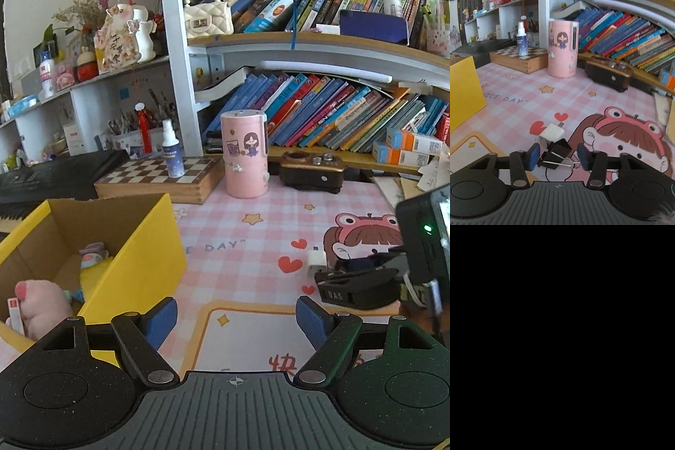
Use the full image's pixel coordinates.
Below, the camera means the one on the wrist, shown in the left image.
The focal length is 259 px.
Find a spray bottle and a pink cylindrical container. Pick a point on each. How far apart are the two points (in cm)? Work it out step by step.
Spray bottle: at (171, 148), depth ≈ 45.5 cm
Pink cylindrical container: at (245, 152), depth ≈ 43.8 cm
Difference across the image ≈ 13.9 cm
Depth difference = 45.5 - 43.8 = 1.7 cm
Distance = sqrt(difference across the image^2 + depth difference^2) = sqrt(13.9^2 + 1.7^2) = 14.0 cm
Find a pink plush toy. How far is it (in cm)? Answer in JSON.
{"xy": [44, 305], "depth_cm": 22.2}
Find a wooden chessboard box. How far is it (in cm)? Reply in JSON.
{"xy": [160, 180], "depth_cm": 49.3}
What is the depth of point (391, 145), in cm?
49.1
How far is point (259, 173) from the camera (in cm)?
46.9
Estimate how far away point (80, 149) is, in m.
0.739
